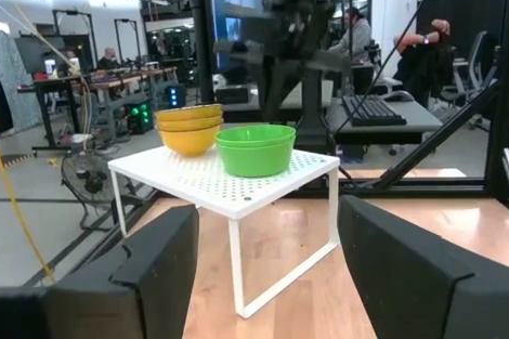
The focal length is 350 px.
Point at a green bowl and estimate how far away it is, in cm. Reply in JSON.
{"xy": [257, 161], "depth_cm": 47.7}
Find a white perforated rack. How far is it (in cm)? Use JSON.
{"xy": [192, 178], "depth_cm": 50.9}
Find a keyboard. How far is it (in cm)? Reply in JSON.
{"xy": [375, 115], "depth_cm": 106.4}
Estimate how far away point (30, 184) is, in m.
3.39
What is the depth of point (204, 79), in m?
1.16
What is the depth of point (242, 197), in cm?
43.2
